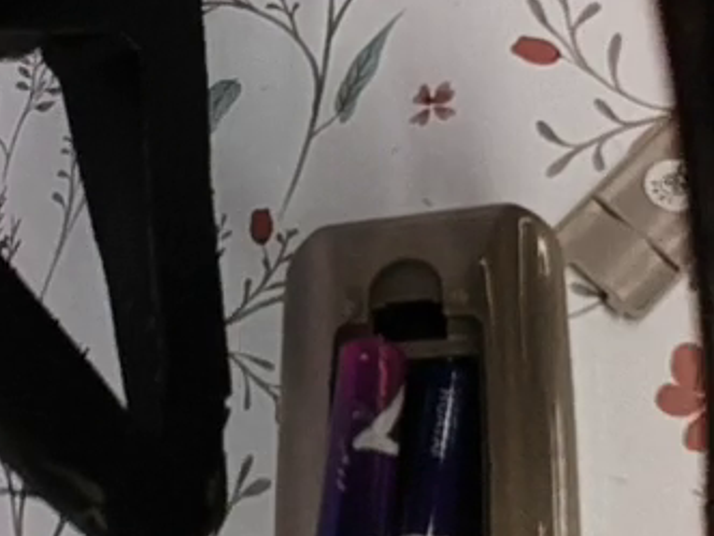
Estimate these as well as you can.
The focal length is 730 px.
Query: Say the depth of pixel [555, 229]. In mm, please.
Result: The depth is 134 millimetres.
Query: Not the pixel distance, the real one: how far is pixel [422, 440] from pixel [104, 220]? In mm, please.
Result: My estimate is 56 millimetres.
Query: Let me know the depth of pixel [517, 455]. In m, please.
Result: It's about 0.10 metres away.
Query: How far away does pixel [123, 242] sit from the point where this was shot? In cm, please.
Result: Its depth is about 8 centimetres.
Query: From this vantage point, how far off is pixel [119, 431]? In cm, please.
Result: It's roughly 7 centimetres from the lens.
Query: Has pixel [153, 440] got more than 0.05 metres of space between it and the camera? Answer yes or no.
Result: yes
